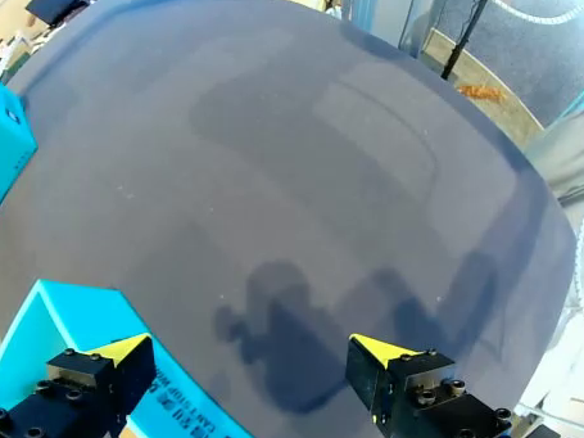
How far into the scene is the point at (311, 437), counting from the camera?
about 25.3 centimetres
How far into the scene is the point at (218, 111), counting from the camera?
about 38.3 centimetres
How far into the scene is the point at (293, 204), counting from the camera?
about 33.9 centimetres
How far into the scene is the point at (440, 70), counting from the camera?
about 140.3 centimetres
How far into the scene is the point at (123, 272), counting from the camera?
about 30.9 centimetres
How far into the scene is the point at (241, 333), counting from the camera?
about 29.2 centimetres
